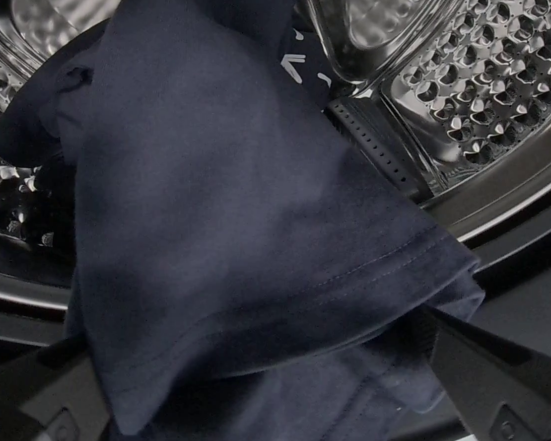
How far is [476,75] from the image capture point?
182mm

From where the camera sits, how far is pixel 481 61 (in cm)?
17.3

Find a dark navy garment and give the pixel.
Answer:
[229, 224]

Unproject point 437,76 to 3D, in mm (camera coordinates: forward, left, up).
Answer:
(217, -174, 147)

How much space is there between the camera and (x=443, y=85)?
0.708 feet

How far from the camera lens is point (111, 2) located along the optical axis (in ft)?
0.505

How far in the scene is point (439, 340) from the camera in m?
0.075

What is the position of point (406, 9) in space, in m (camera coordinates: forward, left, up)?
(0.201, -0.144, 0.223)

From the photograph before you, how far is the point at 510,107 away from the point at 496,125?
21 mm

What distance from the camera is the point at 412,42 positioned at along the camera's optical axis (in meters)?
0.222

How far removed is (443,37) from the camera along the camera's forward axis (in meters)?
0.197

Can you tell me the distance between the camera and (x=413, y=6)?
0.649 feet
